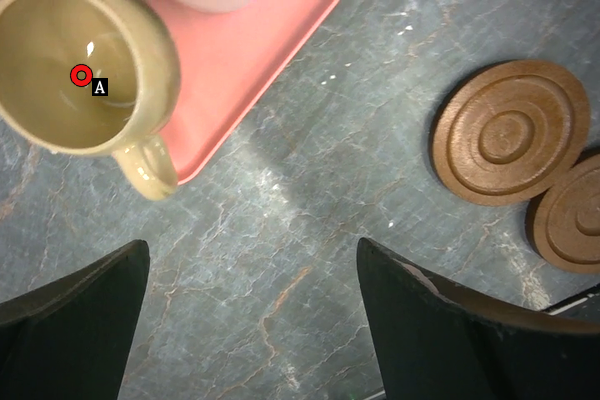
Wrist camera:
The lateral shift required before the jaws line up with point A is 12.5 cm to the left.
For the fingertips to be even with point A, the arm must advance 15.8 cm.
